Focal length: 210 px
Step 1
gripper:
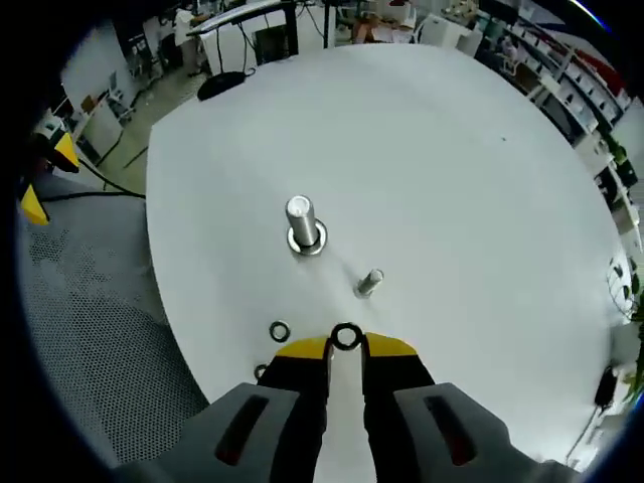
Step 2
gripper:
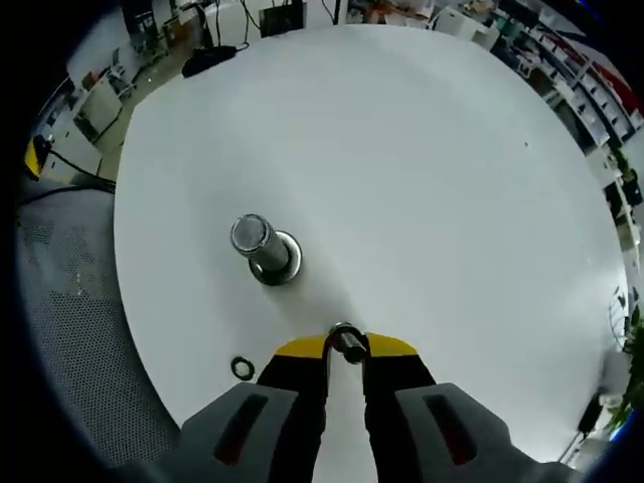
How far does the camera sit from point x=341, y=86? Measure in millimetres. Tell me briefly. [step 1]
308 millimeters.
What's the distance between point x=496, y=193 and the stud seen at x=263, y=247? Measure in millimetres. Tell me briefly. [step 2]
Estimated: 235 millimeters.
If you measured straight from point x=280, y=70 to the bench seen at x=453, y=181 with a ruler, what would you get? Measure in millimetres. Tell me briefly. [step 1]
It comes to 413 millimeters.
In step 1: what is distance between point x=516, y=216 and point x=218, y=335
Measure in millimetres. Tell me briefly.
approx 390 millimeters
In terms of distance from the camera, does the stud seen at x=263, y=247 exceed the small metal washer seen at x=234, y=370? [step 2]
no
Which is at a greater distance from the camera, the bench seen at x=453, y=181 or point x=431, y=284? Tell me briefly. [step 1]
It's the bench seen at x=453, y=181.
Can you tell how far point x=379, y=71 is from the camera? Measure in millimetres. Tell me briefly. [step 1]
Approximately 342 millimeters.
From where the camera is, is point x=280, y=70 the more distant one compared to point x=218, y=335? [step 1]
yes
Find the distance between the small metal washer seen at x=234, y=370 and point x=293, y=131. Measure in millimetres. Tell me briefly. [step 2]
Looks like 214 millimeters.
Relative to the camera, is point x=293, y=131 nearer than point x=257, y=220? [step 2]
no
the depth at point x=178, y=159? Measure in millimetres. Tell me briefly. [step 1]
Somewhere near 243 millimeters.
